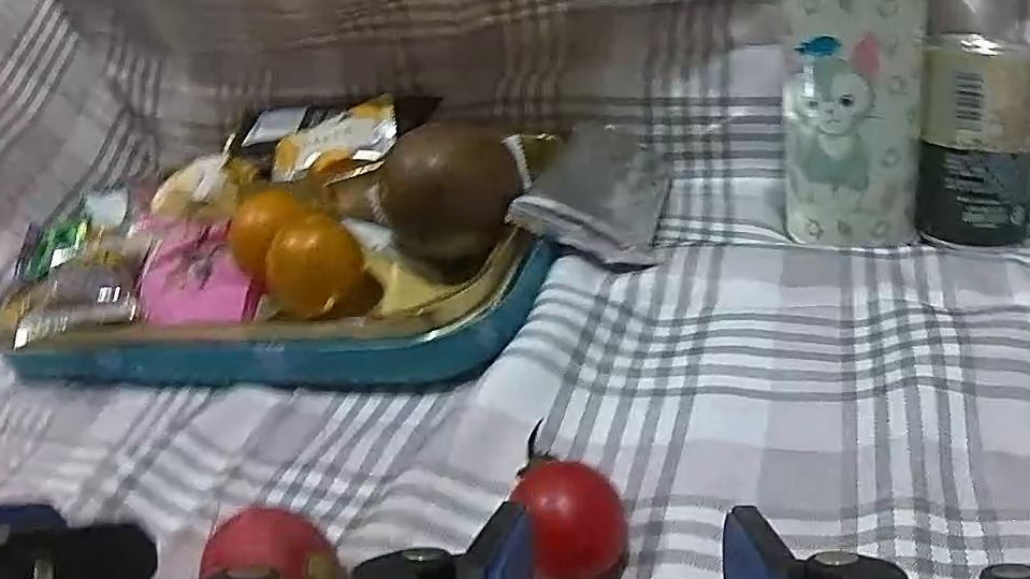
The picture puts the brown fruit located at (447, 181) at a depth of 31.8 centimeters.
The span of the brown fruit located at (447, 181) from edge to edge is 6.0 centimeters.
